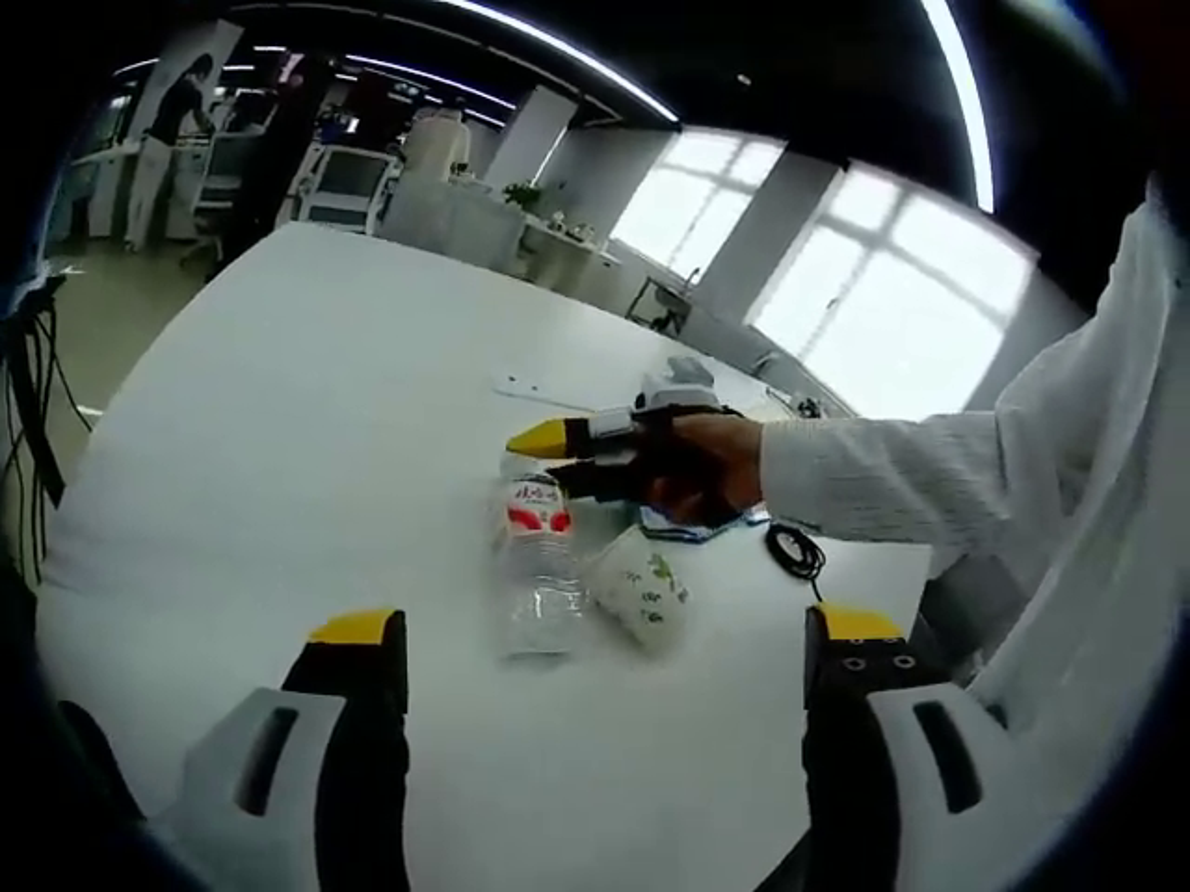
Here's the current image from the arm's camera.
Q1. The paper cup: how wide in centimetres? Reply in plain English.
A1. The physical width of the paper cup comes out to 5.6 cm.

